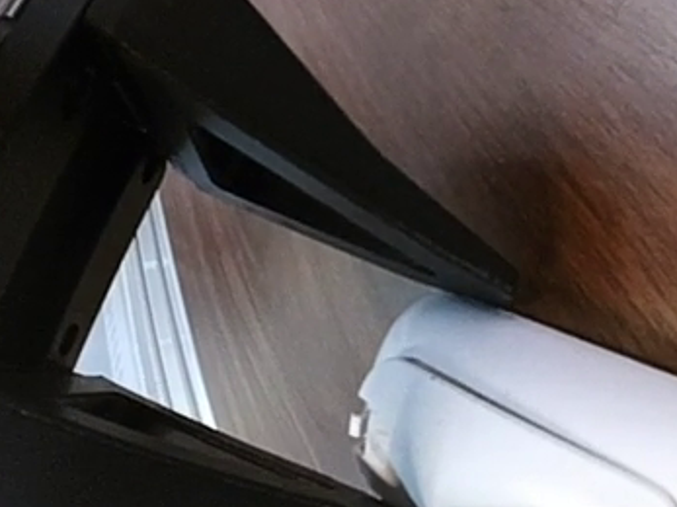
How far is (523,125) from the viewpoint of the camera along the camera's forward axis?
0.12 meters

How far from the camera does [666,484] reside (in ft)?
0.22

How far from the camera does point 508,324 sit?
105mm

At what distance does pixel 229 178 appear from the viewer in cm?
12.9

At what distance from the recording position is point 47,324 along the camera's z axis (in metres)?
0.12

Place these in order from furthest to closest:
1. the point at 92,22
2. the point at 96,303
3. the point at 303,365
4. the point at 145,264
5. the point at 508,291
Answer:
the point at 145,264 → the point at 303,365 → the point at 96,303 → the point at 508,291 → the point at 92,22

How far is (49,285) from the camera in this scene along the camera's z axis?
120 mm

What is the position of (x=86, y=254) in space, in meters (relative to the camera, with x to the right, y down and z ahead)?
(-0.049, 0.001, 0.123)

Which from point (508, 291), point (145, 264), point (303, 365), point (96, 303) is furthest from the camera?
point (145, 264)

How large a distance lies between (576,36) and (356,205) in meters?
0.05

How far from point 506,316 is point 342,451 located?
3.06 inches

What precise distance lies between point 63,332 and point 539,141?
0.322 ft

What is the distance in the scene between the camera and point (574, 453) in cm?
7.9

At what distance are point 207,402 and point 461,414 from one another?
0.585 feet

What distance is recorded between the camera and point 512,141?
12.1cm

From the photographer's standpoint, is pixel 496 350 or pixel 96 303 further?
pixel 96 303

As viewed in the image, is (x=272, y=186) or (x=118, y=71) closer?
(x=118, y=71)

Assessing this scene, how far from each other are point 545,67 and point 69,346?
0.356 feet

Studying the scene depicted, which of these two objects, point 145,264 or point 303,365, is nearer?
point 303,365

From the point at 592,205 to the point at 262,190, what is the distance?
0.06 meters

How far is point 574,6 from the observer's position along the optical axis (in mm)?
108

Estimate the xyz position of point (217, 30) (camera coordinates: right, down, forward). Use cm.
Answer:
(-1.7, -3.1, 8.8)

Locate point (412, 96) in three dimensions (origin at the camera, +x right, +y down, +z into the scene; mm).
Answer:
(17, -36, 149)
